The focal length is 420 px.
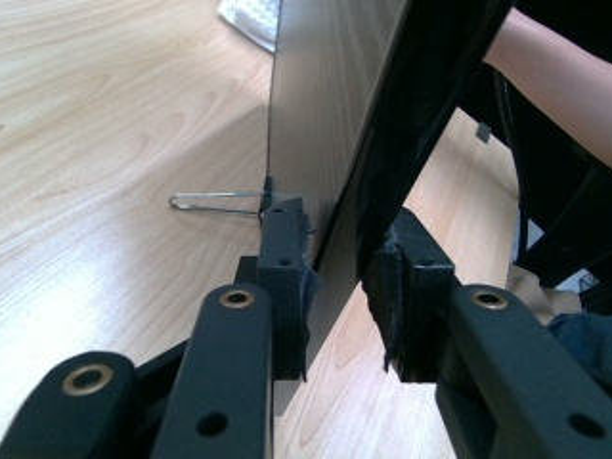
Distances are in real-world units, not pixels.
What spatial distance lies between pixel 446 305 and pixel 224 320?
0.137 ft

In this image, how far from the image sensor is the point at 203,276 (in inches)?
11.19

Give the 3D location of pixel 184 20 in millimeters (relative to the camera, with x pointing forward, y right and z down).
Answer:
(427, -126, -218)

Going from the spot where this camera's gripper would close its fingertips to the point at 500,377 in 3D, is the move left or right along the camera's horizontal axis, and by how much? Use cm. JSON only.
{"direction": "right", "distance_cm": 2.0}

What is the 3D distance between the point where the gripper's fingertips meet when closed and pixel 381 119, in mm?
47

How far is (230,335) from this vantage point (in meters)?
0.065

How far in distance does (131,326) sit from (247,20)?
352 mm

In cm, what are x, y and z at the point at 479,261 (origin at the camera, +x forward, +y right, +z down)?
(44.2, 18.2, 3.3)

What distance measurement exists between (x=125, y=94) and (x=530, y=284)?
1.568ft

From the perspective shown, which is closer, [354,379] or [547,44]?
[354,379]

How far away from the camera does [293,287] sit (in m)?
0.081

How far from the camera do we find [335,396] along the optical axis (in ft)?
0.926

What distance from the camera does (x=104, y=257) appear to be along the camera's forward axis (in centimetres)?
25.9

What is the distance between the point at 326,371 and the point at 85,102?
0.890 ft

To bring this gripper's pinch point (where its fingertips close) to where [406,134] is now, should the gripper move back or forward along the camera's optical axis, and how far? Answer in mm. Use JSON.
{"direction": "back", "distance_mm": 40}

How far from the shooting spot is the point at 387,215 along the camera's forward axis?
8.4cm

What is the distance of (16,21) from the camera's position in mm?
324

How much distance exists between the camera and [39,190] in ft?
0.857

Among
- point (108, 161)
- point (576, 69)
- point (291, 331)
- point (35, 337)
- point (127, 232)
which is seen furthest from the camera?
point (576, 69)

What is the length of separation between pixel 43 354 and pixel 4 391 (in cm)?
2.3

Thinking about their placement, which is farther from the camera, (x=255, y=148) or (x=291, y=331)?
(x=255, y=148)

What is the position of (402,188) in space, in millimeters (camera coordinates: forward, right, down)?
(79, 18, -8)

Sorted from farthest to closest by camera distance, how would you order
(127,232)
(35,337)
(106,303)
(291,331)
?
(127,232) > (106,303) > (35,337) > (291,331)

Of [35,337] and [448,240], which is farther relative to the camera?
[448,240]

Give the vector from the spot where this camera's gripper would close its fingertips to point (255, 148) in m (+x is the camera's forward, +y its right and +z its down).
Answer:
(0.262, -0.053, -0.075)

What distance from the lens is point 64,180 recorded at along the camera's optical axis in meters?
0.272

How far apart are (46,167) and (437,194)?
1.237ft
